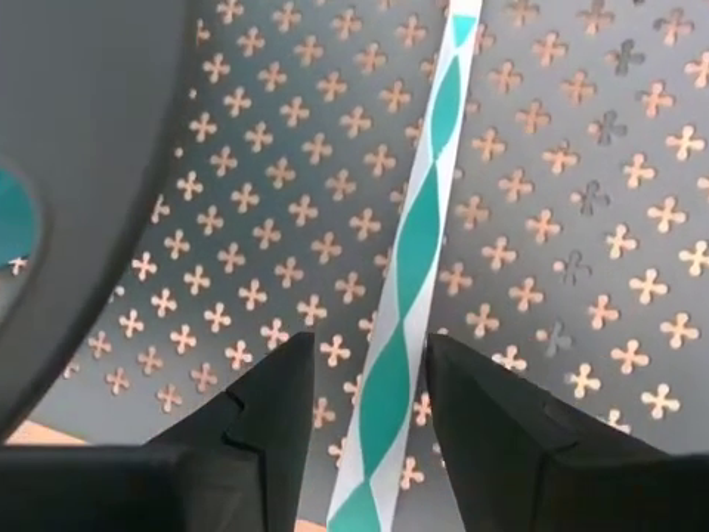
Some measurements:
### To point directly at the teal-and-white striped stick at 415,247, which way does the arm need to shift in the wrist camera view, upward or downward?
Up.

